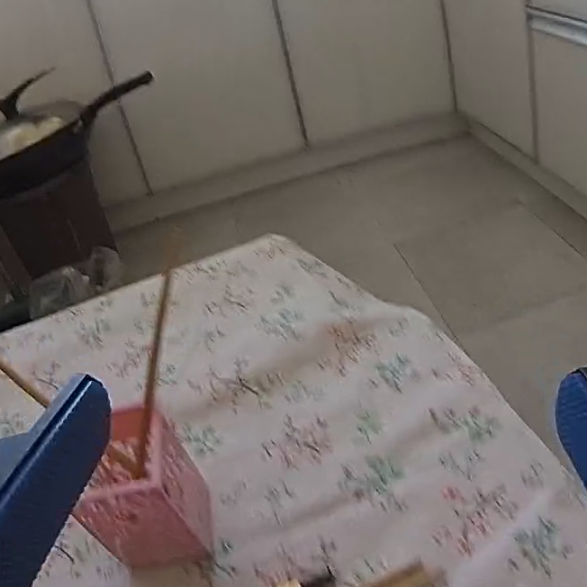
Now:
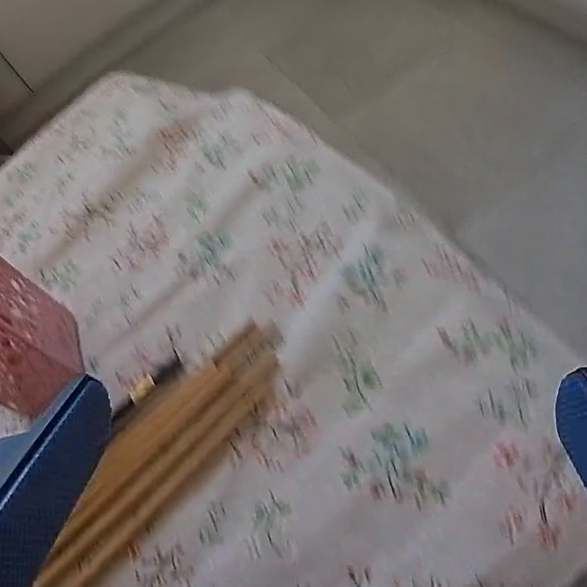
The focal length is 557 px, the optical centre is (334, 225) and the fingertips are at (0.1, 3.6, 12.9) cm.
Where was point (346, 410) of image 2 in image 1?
out of view
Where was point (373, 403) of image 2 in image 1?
out of view
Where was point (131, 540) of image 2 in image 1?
out of view
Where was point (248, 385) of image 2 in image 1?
out of view
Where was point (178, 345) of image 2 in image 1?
[332, 559]
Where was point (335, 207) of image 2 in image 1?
[513, 470]
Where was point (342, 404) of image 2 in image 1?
out of view
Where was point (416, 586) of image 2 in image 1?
out of view
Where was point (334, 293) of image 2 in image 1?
[505, 554]
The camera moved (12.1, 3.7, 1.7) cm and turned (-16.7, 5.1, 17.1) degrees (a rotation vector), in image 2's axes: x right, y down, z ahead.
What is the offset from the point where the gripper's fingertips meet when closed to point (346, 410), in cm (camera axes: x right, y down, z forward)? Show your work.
In image 1: out of view, so can't triangulate
Depth by eye ≈ 28.4 cm
Right of the camera ≈ 0.6 cm
Down from the camera ≈ 9.8 cm
Offset = (right, down, depth) − fingertips = (0.6, 9.8, 28.4) − (0.1, 3.6, 12.9) = (0.5, 6.2, 15.5) cm
If I closed now, would that point be between the fingertips? no
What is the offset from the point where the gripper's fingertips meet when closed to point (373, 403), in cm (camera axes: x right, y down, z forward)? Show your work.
In image 1: out of view, so can't triangulate
Depth by eye ≈ 28.1 cm
Right of the camera ≈ 2.0 cm
Down from the camera ≈ 9.3 cm
Offset = (right, down, depth) − fingertips = (2.0, 9.3, 28.1) − (0.1, 3.6, 12.9) = (1.9, 5.7, 15.2) cm
If I closed now, would that point be between the fingertips? no
